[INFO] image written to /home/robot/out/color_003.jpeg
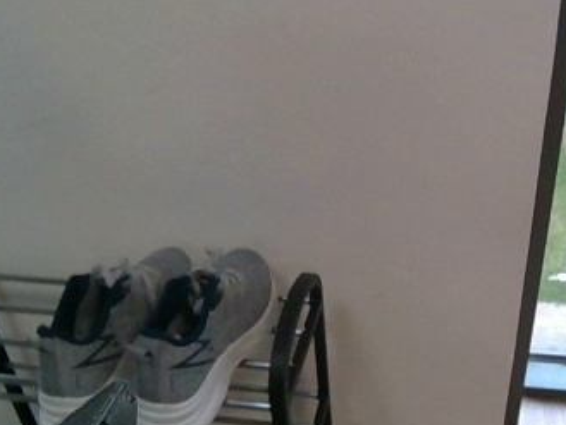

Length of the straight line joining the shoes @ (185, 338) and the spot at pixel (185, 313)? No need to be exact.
around 28 mm
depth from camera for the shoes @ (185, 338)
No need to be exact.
around 646 mm
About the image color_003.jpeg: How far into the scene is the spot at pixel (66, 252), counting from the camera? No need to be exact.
around 810 mm
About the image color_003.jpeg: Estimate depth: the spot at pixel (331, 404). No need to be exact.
around 837 mm
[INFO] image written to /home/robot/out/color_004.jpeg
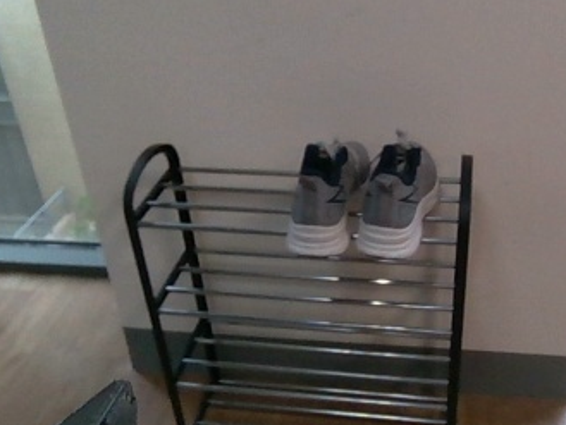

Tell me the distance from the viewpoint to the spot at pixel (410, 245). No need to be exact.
around 963 mm
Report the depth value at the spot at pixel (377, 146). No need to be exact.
around 979 mm
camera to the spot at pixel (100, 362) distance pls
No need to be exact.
around 1437 mm
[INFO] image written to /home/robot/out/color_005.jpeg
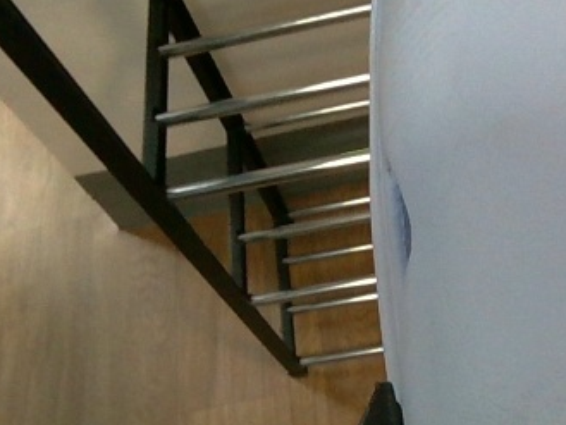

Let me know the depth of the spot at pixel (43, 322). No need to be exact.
around 811 mm
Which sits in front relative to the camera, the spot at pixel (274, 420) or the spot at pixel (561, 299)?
the spot at pixel (561, 299)
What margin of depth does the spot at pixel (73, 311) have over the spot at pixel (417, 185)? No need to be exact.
around 722 mm
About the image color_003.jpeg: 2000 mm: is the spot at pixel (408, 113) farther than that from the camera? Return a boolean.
false
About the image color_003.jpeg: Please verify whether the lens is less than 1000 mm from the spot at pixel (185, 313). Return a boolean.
true
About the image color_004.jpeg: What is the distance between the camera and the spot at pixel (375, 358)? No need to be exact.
around 1199 mm
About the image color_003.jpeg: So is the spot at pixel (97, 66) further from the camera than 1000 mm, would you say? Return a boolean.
false
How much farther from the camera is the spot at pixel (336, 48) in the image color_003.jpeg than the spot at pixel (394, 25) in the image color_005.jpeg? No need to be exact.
509 mm
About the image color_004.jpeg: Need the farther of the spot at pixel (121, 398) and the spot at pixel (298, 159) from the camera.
the spot at pixel (298, 159)
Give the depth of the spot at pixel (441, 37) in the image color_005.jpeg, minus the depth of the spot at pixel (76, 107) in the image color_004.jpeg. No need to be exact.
-967 mm
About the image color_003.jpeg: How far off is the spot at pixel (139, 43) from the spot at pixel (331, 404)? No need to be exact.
around 472 mm
